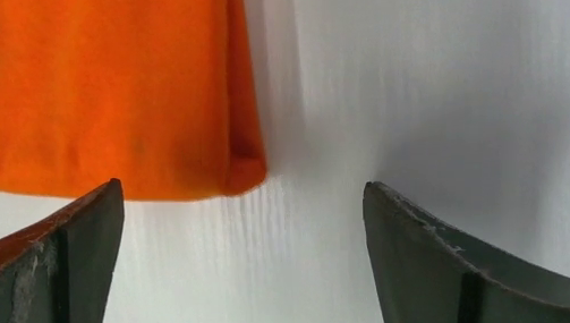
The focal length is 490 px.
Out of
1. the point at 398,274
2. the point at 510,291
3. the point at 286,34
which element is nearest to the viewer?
the point at 510,291

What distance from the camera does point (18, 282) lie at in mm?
80

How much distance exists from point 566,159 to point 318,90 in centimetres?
7.0

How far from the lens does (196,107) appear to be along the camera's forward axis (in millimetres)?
157

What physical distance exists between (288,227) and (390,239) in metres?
0.05

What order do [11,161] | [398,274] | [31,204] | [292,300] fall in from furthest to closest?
[31,204] > [11,161] > [292,300] > [398,274]

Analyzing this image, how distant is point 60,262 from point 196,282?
0.334ft

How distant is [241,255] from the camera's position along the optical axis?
0.18 m

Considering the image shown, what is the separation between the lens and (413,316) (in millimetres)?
110

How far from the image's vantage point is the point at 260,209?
0.573ft

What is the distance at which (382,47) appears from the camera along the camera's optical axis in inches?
5.64

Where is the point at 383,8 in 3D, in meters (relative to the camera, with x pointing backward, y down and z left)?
(-0.140, -0.044, -0.028)

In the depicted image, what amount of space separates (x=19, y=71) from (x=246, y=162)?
10.8 centimetres

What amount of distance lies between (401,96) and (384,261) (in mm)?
47

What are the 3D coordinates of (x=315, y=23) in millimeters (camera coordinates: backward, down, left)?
(-150, -43, -9)

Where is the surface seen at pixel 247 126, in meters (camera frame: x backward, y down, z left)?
(-0.166, -0.012, 0.013)

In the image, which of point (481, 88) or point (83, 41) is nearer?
point (481, 88)

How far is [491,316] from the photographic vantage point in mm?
75

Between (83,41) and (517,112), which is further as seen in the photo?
(83,41)

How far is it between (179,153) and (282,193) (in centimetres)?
3.8

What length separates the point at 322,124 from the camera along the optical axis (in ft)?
0.52

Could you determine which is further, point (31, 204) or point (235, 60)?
point (31, 204)

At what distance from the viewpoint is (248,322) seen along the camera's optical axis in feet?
0.62
